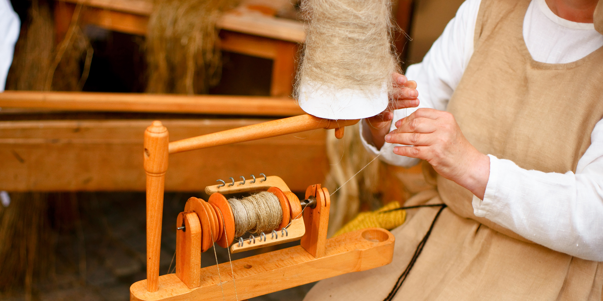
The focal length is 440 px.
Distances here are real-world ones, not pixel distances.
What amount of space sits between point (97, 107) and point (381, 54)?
3.79 ft

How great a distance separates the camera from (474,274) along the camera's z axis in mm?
993

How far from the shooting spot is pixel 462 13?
1.15 m

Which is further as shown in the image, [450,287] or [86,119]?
[86,119]

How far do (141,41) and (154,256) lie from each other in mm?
1781

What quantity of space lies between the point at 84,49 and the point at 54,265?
3.51ft

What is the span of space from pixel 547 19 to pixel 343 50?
568mm

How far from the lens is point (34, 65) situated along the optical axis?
2.00 m

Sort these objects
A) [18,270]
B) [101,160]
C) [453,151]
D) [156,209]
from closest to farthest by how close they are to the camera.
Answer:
[156,209], [453,151], [101,160], [18,270]

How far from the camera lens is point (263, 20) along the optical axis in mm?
1913

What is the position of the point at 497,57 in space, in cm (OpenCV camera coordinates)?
(48, -23, 107)

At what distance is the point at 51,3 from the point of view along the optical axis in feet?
6.88

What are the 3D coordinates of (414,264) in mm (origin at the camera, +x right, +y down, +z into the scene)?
(278, 280, 1077)

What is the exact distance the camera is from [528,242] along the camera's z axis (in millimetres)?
982

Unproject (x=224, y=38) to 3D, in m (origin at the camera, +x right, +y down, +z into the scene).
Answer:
(-0.35, -0.51, 2.00)

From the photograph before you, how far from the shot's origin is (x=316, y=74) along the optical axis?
2.67 feet

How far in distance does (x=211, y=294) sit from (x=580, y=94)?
2.78ft

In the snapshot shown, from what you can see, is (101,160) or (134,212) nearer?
(101,160)

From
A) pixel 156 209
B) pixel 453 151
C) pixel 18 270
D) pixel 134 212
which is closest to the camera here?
pixel 156 209

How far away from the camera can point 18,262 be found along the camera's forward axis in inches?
77.4

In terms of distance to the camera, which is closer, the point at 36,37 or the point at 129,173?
the point at 129,173

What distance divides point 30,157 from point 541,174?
63.6 inches

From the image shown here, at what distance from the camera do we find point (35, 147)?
5.16ft
